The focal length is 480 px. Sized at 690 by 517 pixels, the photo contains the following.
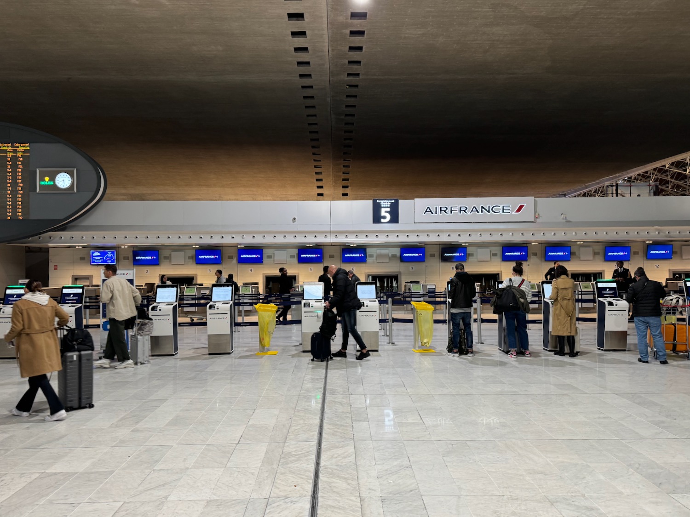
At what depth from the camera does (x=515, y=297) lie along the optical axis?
27.4 ft

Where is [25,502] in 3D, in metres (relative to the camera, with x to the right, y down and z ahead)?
(-2.11, 1.61, 3.17)

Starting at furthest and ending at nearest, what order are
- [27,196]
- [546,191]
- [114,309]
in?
1. [546,191]
2. [27,196]
3. [114,309]

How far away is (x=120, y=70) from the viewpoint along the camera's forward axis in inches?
409

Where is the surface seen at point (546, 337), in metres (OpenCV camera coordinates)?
(3.99, 1.55, 9.48)

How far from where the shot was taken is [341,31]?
28.3 feet

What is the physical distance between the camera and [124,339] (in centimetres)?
811

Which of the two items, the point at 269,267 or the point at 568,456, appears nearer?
the point at 568,456

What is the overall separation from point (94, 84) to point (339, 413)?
33.4 feet

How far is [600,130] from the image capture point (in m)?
14.9

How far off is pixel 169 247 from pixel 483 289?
10879 mm

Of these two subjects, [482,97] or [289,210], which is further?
[289,210]

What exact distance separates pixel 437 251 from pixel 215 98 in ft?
29.9

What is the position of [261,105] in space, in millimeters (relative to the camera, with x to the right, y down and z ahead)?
(-2187, -3979, 12500)

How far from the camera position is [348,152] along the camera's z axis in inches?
648

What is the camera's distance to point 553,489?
3264 millimetres

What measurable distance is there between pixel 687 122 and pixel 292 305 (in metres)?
13.1

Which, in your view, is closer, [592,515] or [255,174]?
[592,515]

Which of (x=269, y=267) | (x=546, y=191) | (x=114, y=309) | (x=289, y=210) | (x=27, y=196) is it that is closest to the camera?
(x=114, y=309)

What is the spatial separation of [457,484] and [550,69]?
385 inches

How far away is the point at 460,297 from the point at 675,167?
1353 inches

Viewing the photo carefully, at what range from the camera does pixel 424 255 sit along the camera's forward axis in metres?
17.0

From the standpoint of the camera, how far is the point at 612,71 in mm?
10547
